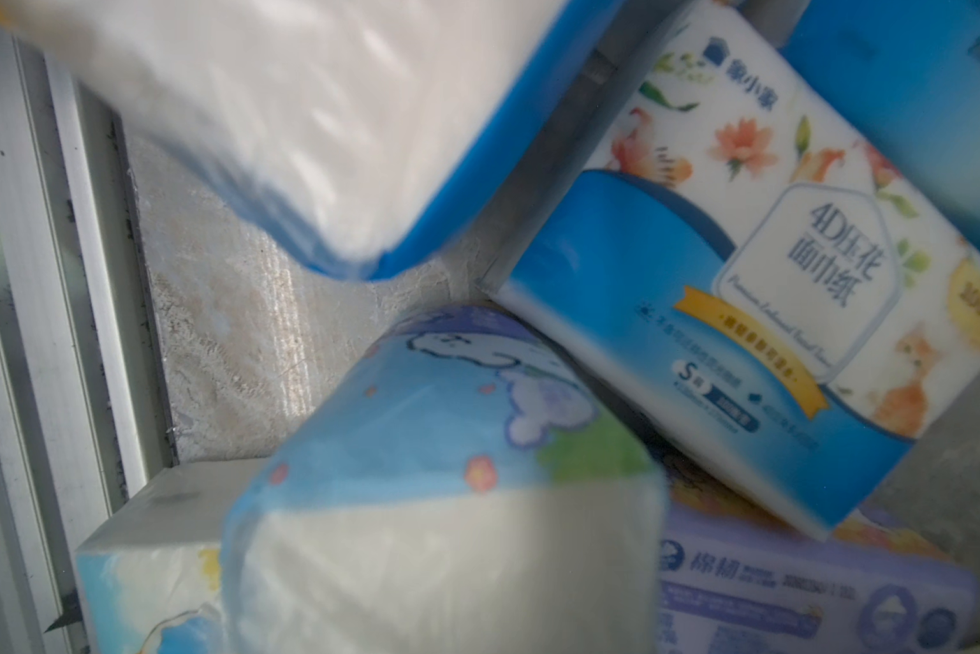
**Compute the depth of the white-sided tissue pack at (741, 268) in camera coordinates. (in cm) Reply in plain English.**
The camera sees the white-sided tissue pack at (741, 268) at a depth of 11.3 centimetres.

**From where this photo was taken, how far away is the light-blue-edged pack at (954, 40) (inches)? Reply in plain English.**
Seen from the camera, the light-blue-edged pack at (954, 40) lies at a depth of 4.4 inches.

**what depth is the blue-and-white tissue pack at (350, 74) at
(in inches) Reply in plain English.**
The camera sees the blue-and-white tissue pack at (350, 74) at a depth of 1.8 inches.

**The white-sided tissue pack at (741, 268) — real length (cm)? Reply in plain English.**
Measured along its longest side, the white-sided tissue pack at (741, 268) is about 12.4 centimetres.

